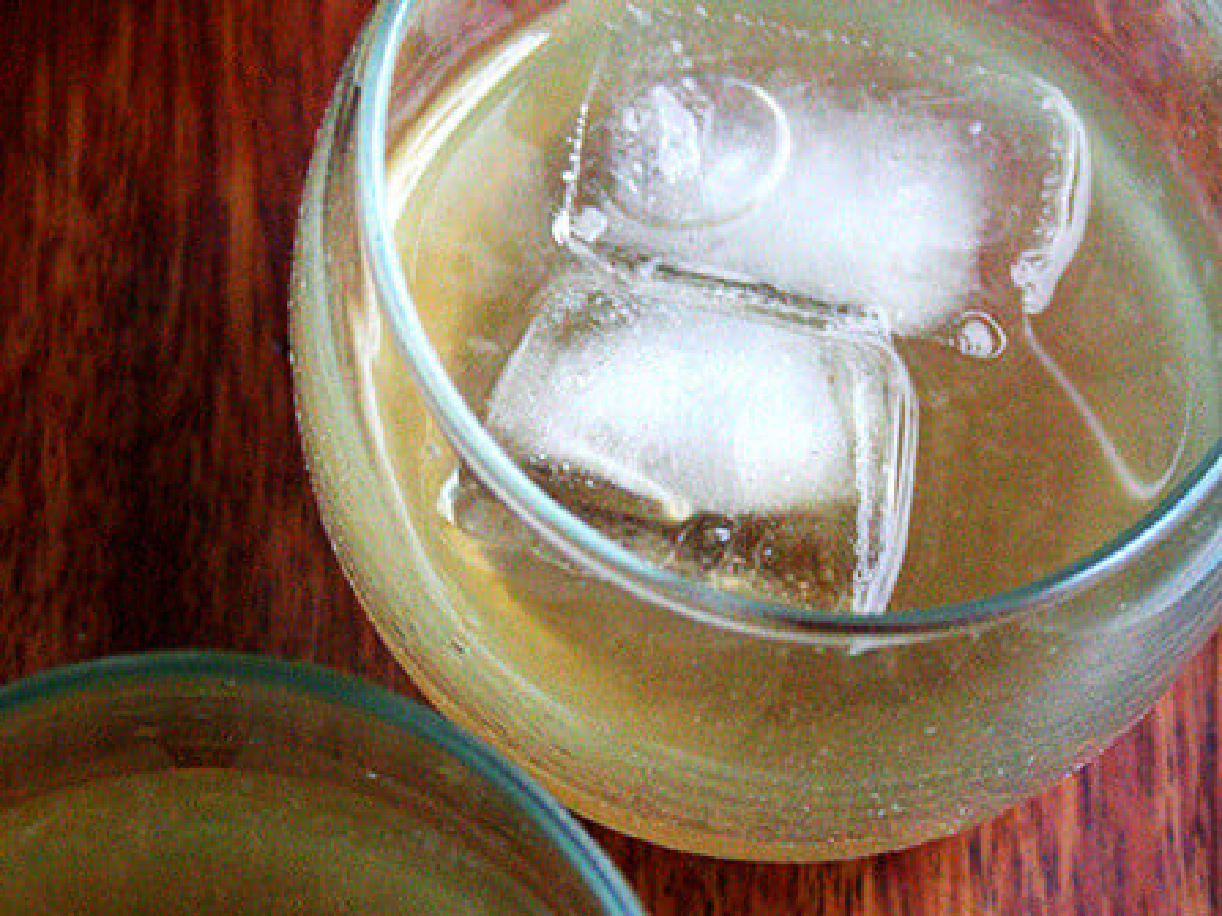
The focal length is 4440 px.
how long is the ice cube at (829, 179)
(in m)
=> 0.043
